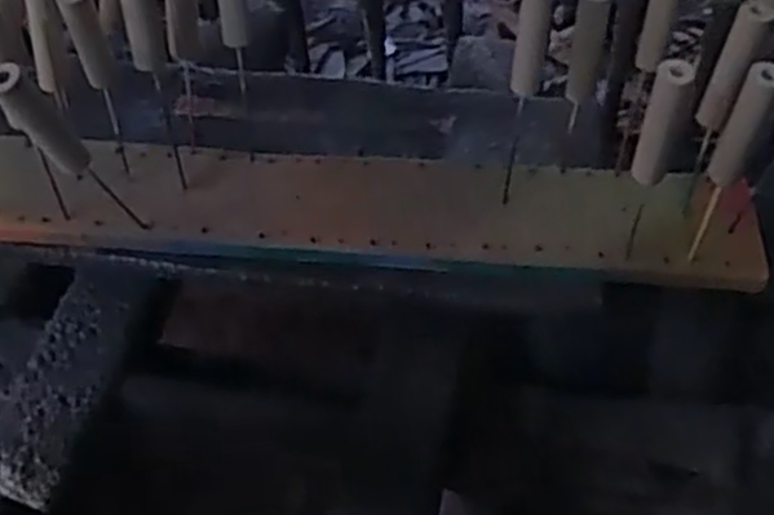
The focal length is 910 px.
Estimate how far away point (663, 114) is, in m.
0.49
